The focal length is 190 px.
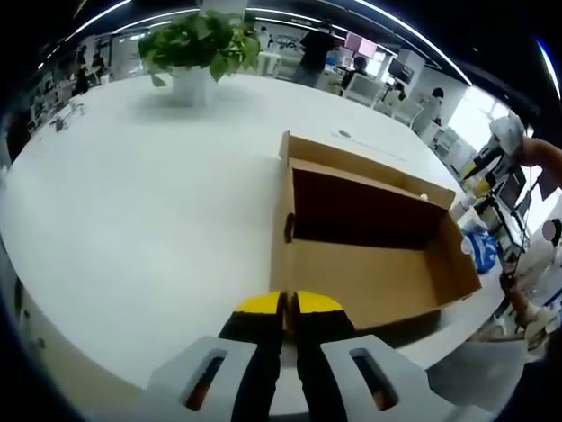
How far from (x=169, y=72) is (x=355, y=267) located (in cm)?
61.8

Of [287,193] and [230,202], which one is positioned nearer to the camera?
[287,193]

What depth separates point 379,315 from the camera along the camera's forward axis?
7.13 inches

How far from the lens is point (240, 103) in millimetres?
510

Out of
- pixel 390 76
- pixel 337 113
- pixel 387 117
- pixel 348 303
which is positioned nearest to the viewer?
pixel 348 303

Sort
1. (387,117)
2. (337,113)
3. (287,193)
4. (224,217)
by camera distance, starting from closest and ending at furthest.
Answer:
1. (287,193)
2. (224,217)
3. (337,113)
4. (387,117)

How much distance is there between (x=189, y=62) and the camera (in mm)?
320

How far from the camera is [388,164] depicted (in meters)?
0.466

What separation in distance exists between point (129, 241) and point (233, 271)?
147 mm

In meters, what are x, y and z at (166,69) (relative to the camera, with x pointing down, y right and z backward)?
(-0.379, -0.317, -0.335)

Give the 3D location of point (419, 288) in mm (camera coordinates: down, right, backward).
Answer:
(118, 206, -211)

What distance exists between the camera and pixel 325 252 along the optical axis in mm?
228

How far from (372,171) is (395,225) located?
0.158m

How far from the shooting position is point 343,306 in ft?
0.602

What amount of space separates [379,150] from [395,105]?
2.784 meters

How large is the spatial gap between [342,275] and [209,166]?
0.872 ft

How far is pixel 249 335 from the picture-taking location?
67 millimetres

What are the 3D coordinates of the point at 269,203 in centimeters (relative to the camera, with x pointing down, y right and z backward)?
(-1.0, -1.7, -27.5)

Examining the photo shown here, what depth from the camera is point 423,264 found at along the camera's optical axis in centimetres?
24.1

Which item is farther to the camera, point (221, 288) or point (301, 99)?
point (301, 99)

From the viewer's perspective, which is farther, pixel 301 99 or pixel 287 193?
pixel 301 99

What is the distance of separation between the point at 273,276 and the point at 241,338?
139 mm

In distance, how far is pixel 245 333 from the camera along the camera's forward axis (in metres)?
0.068
